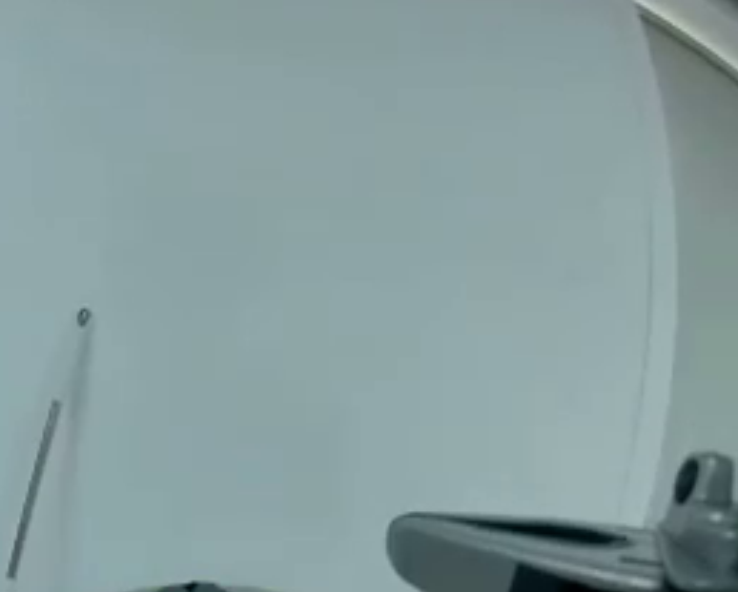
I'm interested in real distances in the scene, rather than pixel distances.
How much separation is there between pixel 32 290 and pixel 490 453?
904 millimetres

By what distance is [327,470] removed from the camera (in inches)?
28.12

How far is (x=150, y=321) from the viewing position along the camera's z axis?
2.216 ft

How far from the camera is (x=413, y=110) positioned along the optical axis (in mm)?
887

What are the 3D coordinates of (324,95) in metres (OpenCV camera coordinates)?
(-0.067, -0.391, 0.844)

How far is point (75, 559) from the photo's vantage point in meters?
0.551

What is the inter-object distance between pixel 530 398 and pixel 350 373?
355mm

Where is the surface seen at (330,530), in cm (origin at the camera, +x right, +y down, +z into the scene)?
(-4.5, 40.6, 69.6)

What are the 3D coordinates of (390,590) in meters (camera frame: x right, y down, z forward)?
(0.075, 0.526, 0.707)

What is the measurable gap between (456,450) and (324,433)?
24.5 cm

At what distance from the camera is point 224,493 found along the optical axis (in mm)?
657

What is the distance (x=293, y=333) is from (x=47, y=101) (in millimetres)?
695

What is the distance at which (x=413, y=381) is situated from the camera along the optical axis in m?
0.784

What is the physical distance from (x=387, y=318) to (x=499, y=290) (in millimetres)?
227

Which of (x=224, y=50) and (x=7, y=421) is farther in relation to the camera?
(x=224, y=50)

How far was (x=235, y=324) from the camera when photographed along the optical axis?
716 mm

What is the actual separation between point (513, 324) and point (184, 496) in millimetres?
679

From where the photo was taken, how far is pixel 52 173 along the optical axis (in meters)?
0.674

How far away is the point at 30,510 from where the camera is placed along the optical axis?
0.495m

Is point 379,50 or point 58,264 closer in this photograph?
point 58,264

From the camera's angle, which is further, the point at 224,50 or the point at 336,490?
the point at 224,50
